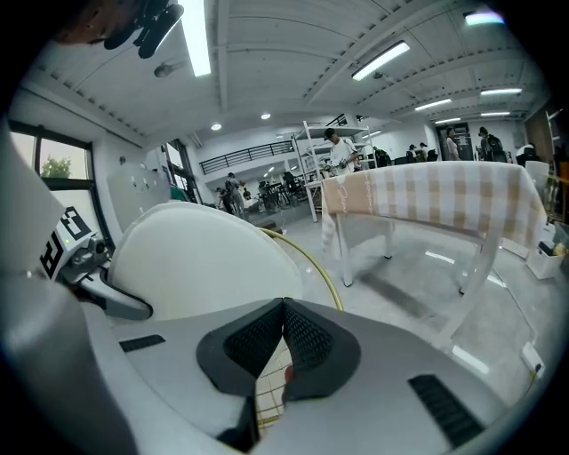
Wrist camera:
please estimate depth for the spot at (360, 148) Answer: Around 3.0 metres.
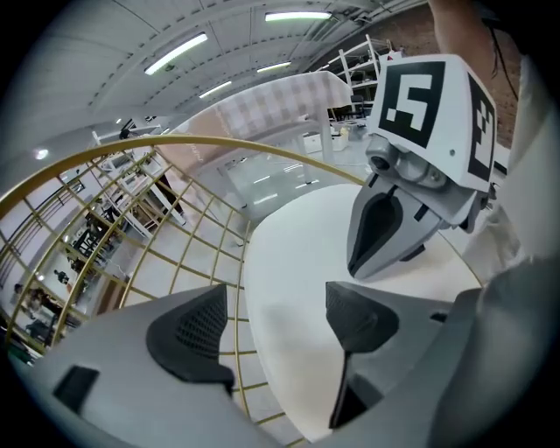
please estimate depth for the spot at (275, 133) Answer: Around 0.5 metres.
